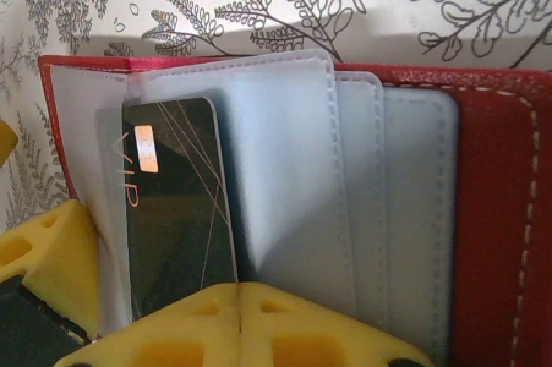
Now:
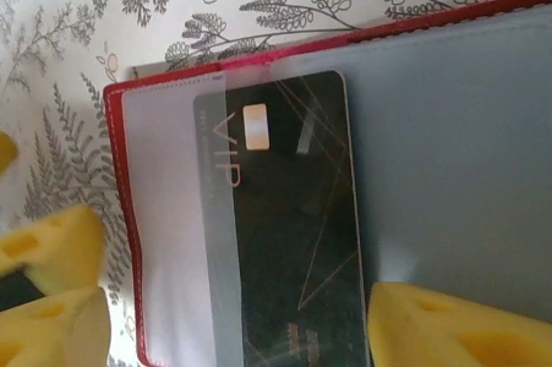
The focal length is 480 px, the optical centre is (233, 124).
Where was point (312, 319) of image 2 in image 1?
hidden
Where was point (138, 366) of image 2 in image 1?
out of view
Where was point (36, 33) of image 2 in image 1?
[1, 63]
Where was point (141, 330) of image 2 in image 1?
hidden
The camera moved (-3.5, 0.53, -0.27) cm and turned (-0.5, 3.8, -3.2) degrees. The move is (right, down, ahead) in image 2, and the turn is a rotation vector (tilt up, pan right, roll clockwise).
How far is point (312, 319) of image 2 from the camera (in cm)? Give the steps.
Match in image 1: hidden, so can't triangulate
Estimated depth ≈ 11.2 cm
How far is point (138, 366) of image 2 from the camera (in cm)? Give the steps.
Match in image 1: out of view, so can't triangulate
Estimated depth ≈ 18.9 cm
